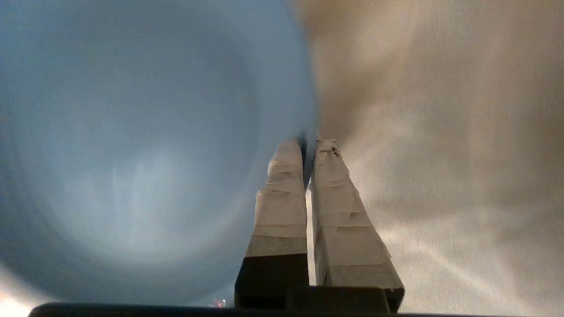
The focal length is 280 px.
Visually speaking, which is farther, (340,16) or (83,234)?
(83,234)

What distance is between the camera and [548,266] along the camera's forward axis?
97 mm

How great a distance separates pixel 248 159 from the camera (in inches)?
6.15

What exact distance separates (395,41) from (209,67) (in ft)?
0.30

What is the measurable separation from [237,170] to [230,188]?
0.040ft

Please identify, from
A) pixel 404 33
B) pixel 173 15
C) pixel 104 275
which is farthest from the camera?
pixel 104 275

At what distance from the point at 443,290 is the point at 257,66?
0.422 feet

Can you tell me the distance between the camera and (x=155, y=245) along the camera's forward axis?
179mm

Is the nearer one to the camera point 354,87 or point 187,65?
point 354,87

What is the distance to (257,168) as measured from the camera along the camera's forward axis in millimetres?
154

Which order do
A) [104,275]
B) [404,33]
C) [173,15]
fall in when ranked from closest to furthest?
1. [404,33]
2. [173,15]
3. [104,275]

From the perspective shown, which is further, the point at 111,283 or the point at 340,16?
the point at 111,283

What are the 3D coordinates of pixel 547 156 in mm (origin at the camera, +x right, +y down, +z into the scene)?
(91, -1, 97)

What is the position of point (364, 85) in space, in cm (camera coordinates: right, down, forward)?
(3.5, -3.2, 12.3)

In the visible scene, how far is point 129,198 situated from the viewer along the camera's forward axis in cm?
18.0

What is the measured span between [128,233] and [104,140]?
61 millimetres

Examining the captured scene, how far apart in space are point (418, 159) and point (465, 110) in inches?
0.96

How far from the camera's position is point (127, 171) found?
7.00 inches

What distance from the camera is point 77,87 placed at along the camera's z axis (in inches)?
6.57

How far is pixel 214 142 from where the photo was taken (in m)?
0.16

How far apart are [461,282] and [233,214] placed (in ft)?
0.38

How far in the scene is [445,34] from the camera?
109 millimetres

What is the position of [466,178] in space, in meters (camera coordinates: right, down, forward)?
(0.070, 0.008, 0.107)
